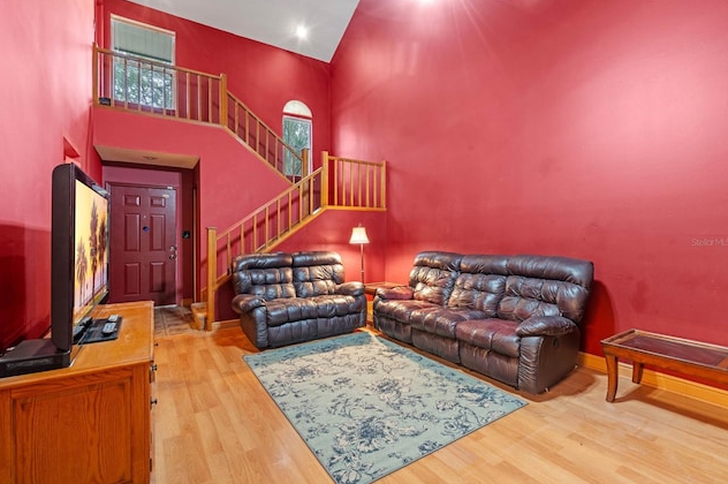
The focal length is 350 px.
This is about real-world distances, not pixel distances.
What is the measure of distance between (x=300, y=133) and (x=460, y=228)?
14.1 ft

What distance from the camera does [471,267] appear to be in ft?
12.5

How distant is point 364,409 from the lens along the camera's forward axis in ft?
7.80

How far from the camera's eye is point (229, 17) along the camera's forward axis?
6.02 metres

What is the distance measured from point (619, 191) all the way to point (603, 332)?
1251 millimetres

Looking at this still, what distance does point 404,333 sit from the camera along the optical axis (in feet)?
12.0

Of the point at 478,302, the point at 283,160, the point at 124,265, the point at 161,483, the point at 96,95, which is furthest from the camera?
the point at 283,160

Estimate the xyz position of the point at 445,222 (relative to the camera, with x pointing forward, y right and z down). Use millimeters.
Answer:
(4644, 1093, -256)

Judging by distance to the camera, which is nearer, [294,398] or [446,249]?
[294,398]

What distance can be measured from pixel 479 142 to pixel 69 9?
4.14 meters

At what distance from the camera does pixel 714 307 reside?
8.20ft

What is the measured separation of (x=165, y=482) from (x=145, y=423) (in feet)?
1.39

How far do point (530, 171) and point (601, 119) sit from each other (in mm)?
767

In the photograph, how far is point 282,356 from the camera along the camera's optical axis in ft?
11.1

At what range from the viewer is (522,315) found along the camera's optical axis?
317 centimetres

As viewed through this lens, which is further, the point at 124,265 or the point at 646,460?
the point at 124,265

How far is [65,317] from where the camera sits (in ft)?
4.66

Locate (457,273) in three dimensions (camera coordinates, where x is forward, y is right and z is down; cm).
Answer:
(397, 108, 36)

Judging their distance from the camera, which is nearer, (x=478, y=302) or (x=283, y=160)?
(x=478, y=302)

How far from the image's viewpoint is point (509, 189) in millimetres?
3875

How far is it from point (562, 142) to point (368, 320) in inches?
121

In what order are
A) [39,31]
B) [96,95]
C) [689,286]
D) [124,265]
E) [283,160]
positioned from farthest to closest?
[283,160], [124,265], [96,95], [689,286], [39,31]

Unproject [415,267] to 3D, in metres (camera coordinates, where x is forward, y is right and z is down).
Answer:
(4.43, 0.66, 0.33)
